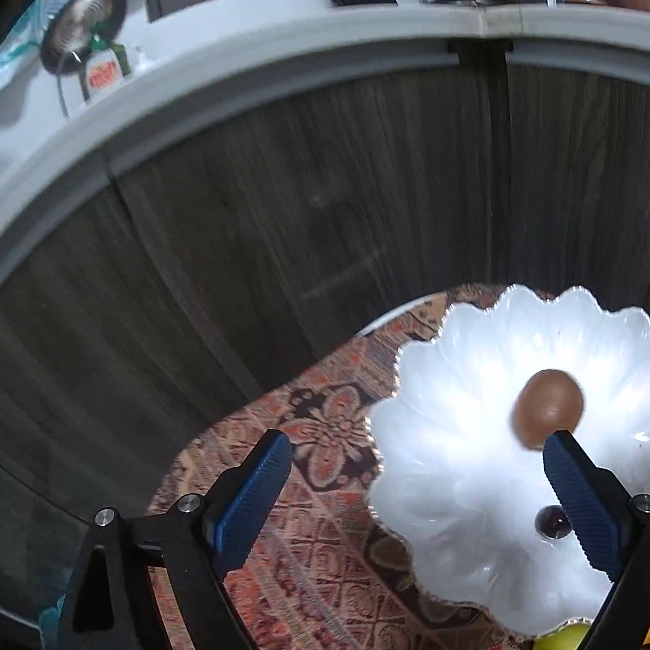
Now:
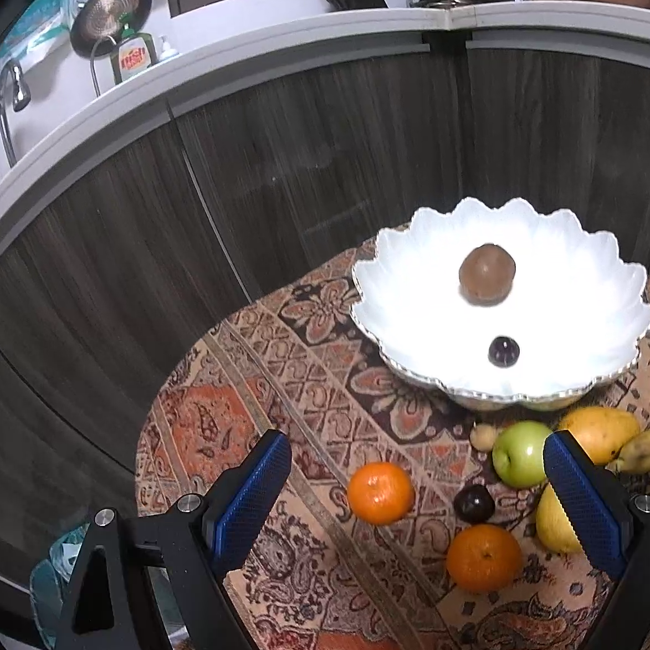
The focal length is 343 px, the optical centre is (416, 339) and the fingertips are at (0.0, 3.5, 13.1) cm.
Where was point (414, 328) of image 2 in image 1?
[447, 478]
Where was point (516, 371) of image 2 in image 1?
[567, 542]
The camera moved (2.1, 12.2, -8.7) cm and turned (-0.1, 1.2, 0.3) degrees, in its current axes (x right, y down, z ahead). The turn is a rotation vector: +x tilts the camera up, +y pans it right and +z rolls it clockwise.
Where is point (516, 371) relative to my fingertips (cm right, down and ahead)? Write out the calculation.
Match in image 1: (567, 542)
Lens distortion: too large to triangulate
Estimated depth ≈ 29.4 cm
Right of the camera ≈ 8.9 cm
Down from the camera ≈ 2.8 cm
Offset = (right, down, depth) - fingertips = (8.9, 2.8, 29.4) - (0.0, 3.5, 13.1) = (8.9, -0.7, 16.3) cm
Between the fingers? no
